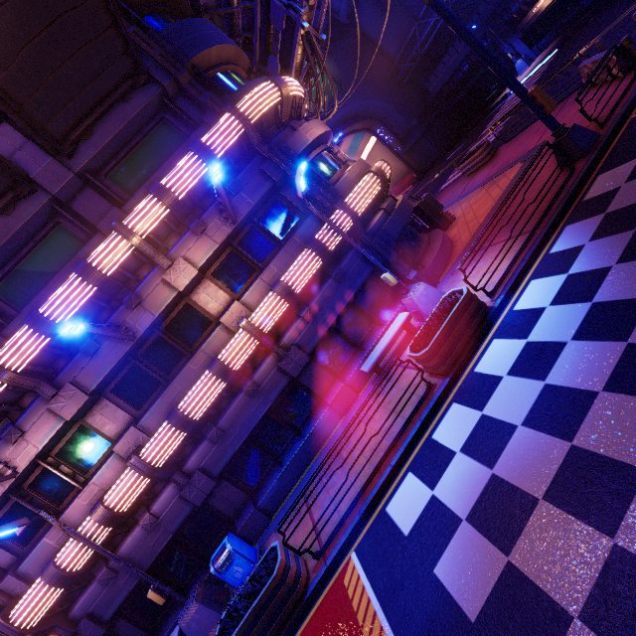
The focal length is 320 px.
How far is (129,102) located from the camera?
1038 centimetres

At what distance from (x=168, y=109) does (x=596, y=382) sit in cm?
1401

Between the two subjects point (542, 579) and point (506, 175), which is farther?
point (506, 175)

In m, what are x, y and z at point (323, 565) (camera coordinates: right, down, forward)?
(0.12, 5.41, 6.94)

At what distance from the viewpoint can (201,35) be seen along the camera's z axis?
444 inches

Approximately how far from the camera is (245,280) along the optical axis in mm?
11555

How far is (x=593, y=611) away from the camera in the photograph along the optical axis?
10.8 feet

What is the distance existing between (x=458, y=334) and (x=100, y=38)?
41.1 feet

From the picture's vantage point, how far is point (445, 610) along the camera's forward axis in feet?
14.7

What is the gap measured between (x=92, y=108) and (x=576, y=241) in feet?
46.2

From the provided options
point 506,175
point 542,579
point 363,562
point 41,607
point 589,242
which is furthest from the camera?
point 506,175

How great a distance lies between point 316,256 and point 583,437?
8.06 metres

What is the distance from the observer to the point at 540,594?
3752 millimetres

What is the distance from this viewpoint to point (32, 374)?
922cm

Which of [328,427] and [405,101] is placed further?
[405,101]

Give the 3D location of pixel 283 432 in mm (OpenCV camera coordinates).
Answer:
(-1246, 4171, 11555)

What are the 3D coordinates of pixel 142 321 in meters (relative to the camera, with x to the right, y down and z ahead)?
(-5.59, 0.11, 10.13)

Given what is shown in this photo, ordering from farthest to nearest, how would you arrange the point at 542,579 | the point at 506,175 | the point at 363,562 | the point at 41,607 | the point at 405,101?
the point at 405,101
the point at 506,175
the point at 41,607
the point at 363,562
the point at 542,579

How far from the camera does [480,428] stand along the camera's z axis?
6121 mm

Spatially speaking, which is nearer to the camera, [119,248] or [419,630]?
[419,630]

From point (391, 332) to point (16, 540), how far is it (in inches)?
524

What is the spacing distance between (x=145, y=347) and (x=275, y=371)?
4393mm

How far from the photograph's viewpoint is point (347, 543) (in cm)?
692
